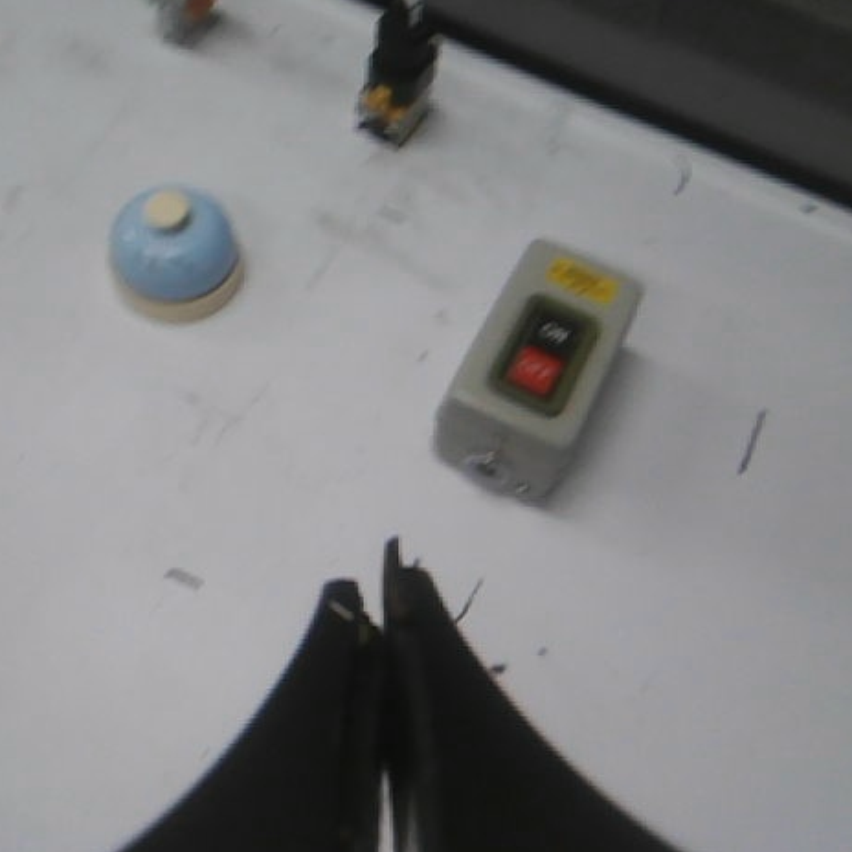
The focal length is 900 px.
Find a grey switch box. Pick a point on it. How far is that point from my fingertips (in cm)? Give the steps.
Where the fingertips would meet: at (386, 647), depth: about 11.7 cm
Grey switch box: at (526, 384), depth: about 36.1 cm
Ahead = object depth - fingertip depth = 36.1 - 11.7 = 24.4 cm
Right of the fingertips: about 6.2 cm
Down from the fingertips: about -3.8 cm
Straight-line distance = sqrt(ahead^2 + right^2 + down^2) = sqrt(24.4^2 + 6.2^2 + (-3.8)^2) = 25.5 cm
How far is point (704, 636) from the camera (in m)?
0.37
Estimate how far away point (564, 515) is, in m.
0.39
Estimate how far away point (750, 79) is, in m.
0.47
